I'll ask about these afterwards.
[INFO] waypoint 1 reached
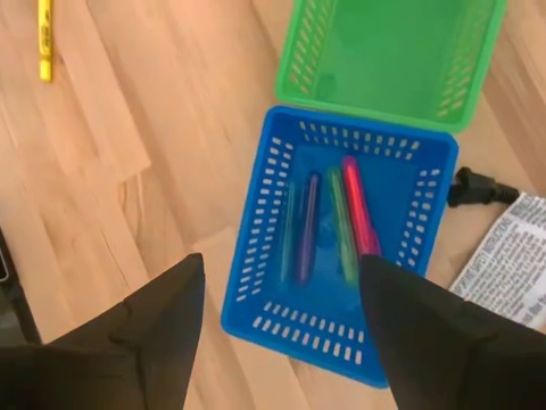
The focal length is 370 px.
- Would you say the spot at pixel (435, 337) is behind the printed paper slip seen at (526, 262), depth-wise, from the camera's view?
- No
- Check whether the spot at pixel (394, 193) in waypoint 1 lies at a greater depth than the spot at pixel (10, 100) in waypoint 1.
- No
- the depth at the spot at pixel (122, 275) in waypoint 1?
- 334 millimetres
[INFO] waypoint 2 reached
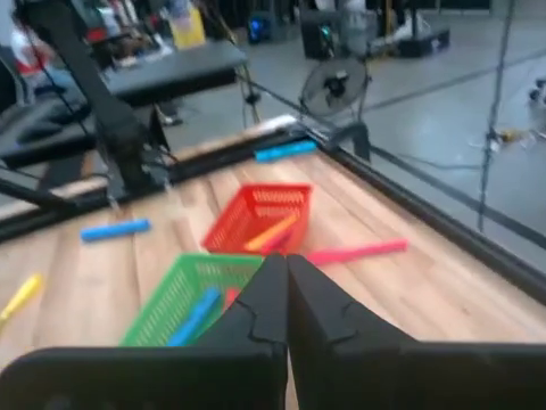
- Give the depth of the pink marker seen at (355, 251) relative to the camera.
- 475 millimetres
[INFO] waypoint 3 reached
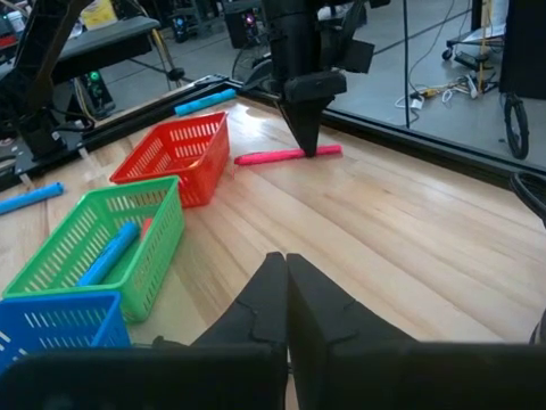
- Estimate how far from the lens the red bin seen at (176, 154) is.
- 532 millimetres
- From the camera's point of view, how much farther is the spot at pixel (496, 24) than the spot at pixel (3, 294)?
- 2575 millimetres
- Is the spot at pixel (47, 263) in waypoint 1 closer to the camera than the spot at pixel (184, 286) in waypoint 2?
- Yes
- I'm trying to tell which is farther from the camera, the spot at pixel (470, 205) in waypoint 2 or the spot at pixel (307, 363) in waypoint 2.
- The spot at pixel (470, 205) in waypoint 2
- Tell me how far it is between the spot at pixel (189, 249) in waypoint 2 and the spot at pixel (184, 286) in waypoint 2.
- 111 millimetres
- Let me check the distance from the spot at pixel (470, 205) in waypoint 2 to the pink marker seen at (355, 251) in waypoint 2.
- 1693 millimetres
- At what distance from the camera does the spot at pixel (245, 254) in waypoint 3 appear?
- 341 millimetres
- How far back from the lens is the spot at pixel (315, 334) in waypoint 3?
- 70 millimetres
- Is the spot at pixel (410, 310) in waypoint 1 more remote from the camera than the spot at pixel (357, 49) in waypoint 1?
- No
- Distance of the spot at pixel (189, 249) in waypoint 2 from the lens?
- 546 millimetres
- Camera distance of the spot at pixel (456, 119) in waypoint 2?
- 2826 millimetres
